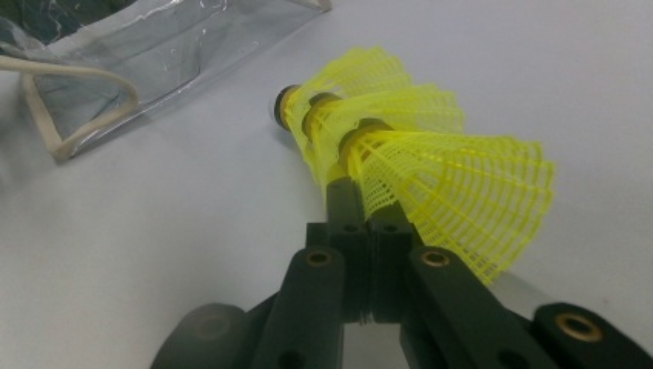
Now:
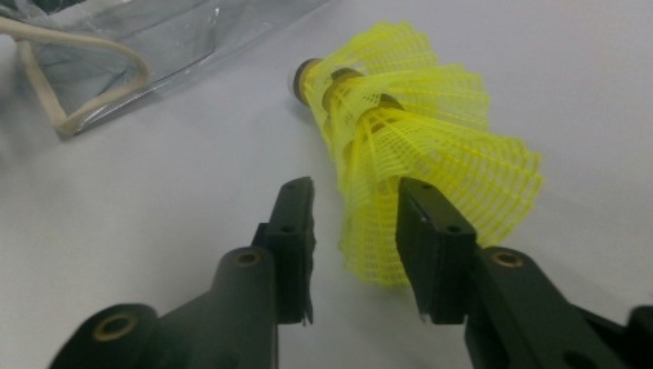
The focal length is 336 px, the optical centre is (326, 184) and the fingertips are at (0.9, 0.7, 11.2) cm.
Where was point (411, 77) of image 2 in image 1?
[388, 98]
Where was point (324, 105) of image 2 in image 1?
[304, 130]
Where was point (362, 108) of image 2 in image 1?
[343, 130]
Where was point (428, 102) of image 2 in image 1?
[407, 120]
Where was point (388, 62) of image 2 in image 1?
[365, 84]
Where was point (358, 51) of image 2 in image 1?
[335, 76]
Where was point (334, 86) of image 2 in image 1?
[314, 111]
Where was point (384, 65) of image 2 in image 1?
[361, 88]
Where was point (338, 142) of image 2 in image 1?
[321, 165]
